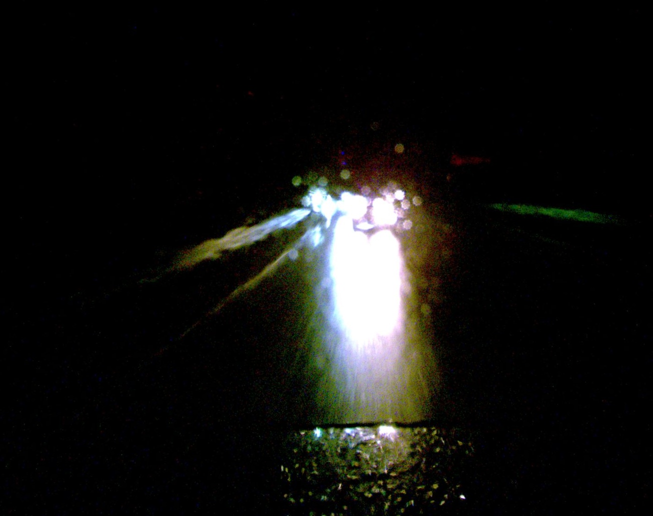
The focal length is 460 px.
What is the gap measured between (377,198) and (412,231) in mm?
4382

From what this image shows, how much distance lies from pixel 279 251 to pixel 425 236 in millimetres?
5658

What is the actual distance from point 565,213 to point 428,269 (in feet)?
26.3

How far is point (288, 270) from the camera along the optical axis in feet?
33.5

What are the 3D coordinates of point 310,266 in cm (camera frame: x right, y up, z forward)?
(-36, -19, 1055)

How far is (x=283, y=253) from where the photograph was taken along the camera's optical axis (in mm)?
12707

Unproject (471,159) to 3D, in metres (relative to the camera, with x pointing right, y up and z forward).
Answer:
(23.19, 15.53, 69.90)

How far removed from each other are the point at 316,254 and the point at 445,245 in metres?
3.88

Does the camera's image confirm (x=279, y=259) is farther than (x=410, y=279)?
Yes

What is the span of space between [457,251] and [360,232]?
7898mm

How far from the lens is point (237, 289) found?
8198 millimetres

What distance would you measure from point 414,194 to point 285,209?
3559cm

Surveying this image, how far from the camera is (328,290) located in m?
8.01

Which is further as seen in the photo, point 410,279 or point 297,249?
point 297,249

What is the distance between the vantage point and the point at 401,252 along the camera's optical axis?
12.4m

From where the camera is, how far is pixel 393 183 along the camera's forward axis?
19.9 metres

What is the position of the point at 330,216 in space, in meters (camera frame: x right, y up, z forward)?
(0.27, 2.71, 30.45)

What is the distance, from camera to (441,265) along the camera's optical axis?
9947 mm

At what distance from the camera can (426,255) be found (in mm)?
11455

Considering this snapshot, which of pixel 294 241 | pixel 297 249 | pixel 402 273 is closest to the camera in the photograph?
pixel 402 273

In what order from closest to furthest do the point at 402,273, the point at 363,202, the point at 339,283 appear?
1. the point at 339,283
2. the point at 402,273
3. the point at 363,202

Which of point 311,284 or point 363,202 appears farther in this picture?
point 363,202

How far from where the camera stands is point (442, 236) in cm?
1567
